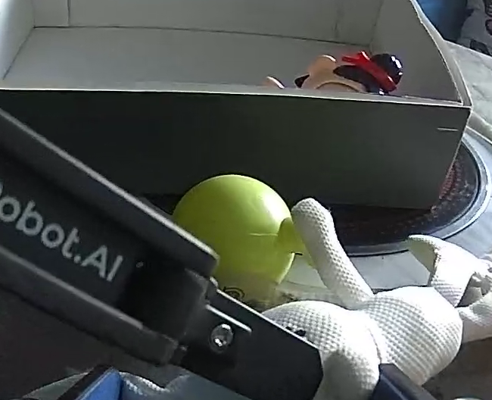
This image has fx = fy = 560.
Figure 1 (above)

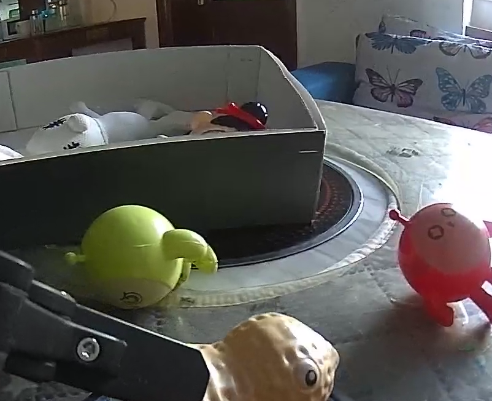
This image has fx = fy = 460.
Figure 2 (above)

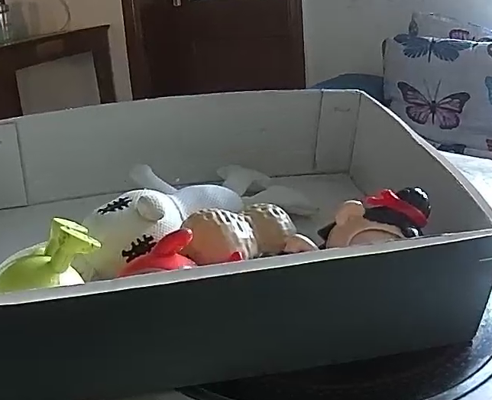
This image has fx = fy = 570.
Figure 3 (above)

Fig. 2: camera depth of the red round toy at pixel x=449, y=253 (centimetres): 19.4
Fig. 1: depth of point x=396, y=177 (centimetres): 29.2
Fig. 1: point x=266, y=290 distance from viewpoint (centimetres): 21.3
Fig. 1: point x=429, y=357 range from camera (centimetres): 17.3
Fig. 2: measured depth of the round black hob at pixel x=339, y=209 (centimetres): 32.8
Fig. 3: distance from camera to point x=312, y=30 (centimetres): 208.0
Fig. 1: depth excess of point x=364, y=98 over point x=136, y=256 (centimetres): 16.4
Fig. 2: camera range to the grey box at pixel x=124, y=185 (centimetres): 26.4
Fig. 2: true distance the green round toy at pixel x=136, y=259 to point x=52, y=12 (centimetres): 283.3
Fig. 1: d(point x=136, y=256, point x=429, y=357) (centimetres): 12.0
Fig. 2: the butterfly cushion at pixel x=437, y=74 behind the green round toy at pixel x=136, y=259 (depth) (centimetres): 129.3
